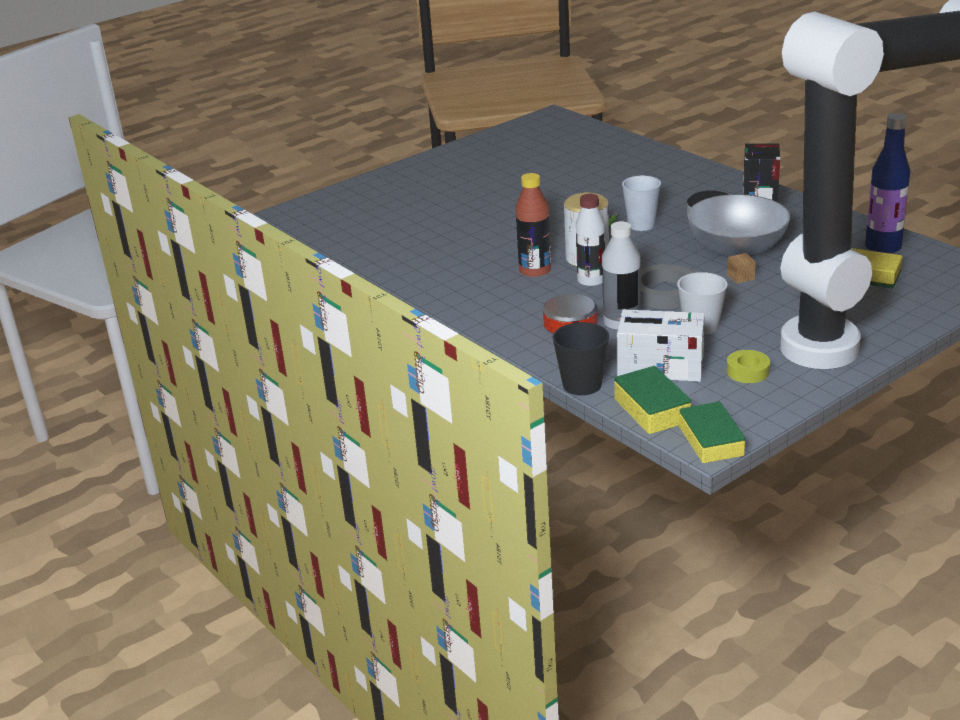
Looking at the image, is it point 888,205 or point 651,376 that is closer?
point 651,376

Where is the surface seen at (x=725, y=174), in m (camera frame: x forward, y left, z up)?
(2.491, -0.471, 0.356)

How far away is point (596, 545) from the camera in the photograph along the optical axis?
252.5 cm

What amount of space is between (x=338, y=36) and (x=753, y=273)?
3676mm

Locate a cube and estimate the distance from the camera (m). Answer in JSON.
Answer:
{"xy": [741, 268], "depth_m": 2.108}

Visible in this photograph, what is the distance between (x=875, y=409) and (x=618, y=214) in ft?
2.882

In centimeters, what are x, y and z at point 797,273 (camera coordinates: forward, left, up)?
(184.8, -45.2, 12.3)

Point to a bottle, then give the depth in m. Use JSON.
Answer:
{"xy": [533, 228], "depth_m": 2.140}

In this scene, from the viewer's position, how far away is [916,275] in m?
2.103

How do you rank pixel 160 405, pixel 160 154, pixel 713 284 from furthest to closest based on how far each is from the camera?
pixel 160 154, pixel 160 405, pixel 713 284

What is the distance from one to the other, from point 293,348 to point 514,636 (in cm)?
51.2

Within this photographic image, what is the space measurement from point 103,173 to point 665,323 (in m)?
0.972

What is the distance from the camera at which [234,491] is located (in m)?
2.241

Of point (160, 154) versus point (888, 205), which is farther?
point (160, 154)

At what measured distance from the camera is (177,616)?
95.66 inches

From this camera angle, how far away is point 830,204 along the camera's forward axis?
1763 mm

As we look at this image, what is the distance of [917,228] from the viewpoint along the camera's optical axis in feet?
11.764

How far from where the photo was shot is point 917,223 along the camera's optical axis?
3.612m

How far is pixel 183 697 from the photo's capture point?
2251 millimetres
